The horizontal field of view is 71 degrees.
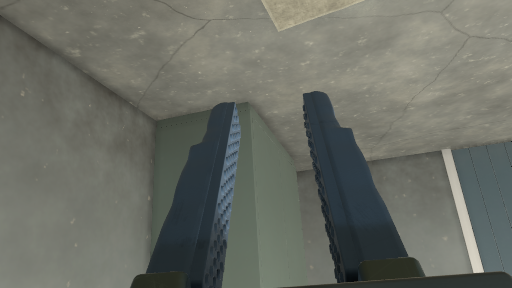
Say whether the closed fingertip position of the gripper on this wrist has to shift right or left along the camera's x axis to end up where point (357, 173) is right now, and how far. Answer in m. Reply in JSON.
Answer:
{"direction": "right", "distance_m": 0.022}

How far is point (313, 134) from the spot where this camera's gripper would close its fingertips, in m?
0.043

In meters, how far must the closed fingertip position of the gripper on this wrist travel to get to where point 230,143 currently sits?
0.037

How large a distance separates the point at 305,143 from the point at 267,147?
0.424 metres

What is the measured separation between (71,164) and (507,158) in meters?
2.336

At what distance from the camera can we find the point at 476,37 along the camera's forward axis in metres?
1.179

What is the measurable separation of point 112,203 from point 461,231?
193.8 centimetres

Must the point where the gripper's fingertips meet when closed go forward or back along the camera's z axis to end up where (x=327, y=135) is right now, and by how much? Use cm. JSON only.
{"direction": "back", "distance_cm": 4.4}

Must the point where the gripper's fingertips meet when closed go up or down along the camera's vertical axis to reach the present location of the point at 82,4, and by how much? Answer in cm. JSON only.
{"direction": "up", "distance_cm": 35.3}

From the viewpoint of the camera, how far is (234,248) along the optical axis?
131.1 cm

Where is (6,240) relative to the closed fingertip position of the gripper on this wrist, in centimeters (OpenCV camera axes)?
(-61.6, 25.0, 70.3)

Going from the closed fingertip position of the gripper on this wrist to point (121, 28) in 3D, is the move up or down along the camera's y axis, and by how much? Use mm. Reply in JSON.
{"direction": "up", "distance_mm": 321}

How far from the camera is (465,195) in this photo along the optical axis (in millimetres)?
2157

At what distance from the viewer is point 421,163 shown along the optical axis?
2.293 meters

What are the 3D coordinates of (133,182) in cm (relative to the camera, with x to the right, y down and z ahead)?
(-47.7, 15.0, 138.7)

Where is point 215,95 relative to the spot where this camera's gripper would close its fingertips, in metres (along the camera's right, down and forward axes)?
(-0.170, -0.181, 1.270)

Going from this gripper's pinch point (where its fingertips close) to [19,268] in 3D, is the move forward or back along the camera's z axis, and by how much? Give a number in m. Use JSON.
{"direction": "forward", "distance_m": 0.723}

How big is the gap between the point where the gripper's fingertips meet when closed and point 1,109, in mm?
1000

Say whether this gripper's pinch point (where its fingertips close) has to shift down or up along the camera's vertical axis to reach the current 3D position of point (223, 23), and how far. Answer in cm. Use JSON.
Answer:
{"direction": "up", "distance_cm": 33.7}

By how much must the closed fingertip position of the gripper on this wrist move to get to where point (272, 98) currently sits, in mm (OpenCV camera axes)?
(62, -176, 1323)
